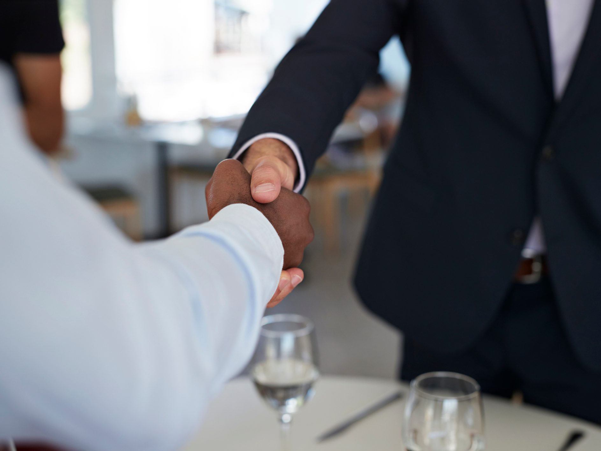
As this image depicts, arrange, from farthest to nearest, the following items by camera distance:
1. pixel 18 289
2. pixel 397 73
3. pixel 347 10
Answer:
pixel 397 73, pixel 347 10, pixel 18 289

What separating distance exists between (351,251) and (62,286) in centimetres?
443

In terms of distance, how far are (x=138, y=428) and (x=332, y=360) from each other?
2610 millimetres

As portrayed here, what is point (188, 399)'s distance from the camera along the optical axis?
1.05 ft

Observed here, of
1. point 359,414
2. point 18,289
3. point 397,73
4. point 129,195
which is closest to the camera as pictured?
point 18,289

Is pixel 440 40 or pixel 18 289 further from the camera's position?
pixel 440 40

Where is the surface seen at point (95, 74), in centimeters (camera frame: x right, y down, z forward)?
(-159, -117, 468)

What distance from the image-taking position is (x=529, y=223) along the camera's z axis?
1.05 metres

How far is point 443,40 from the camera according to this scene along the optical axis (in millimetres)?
1029

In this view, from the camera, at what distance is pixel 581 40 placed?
0.97 metres

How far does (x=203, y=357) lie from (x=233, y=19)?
18.9ft

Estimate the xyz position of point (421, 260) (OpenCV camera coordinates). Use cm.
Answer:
(23, 7, 115)

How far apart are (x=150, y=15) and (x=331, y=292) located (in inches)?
111

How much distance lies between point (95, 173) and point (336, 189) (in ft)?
6.16

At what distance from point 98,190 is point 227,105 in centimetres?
187

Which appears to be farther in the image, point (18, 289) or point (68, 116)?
point (68, 116)

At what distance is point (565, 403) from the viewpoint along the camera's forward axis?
107 cm

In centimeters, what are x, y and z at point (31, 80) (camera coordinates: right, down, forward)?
(-70, -37, 156)

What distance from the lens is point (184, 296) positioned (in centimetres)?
33

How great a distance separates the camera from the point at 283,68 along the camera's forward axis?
0.96 meters

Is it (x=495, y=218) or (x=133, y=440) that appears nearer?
(x=133, y=440)

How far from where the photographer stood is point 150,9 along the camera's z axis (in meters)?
4.93

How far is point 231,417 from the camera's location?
33.5 inches
